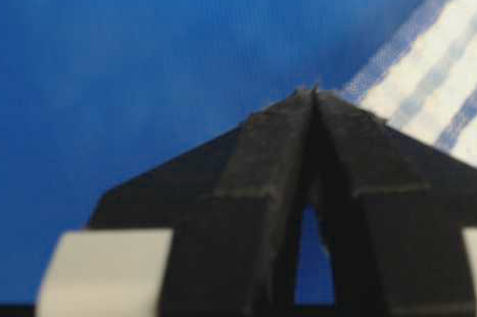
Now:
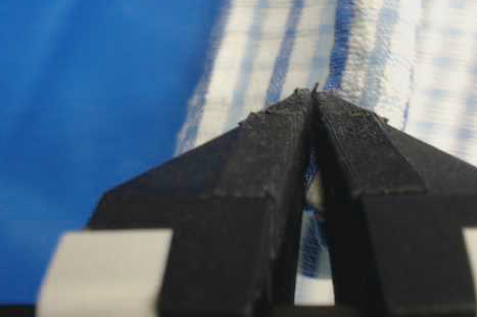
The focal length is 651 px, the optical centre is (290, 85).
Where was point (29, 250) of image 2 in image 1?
out of view
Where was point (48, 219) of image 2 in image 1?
out of view
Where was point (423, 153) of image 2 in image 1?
on the gripper
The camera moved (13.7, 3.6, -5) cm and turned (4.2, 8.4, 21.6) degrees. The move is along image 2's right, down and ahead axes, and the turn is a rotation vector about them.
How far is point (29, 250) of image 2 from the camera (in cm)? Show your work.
In image 1: out of view, so can't triangulate
Depth by eye ≈ 21.4 cm
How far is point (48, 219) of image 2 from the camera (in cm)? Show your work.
In image 1: out of view, so can't triangulate
Depth by eye ≈ 21.8 cm
